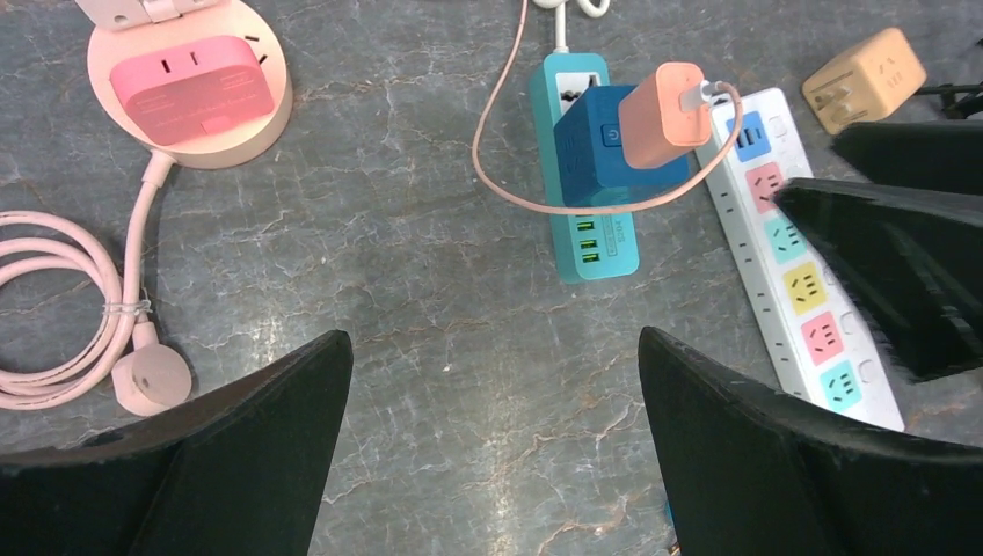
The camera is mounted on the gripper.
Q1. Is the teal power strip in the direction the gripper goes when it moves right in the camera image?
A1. yes

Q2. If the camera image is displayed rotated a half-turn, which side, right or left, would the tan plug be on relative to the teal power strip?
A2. left

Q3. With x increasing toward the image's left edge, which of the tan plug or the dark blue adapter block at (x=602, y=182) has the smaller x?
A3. the tan plug

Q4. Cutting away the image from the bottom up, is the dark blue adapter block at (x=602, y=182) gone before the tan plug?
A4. yes

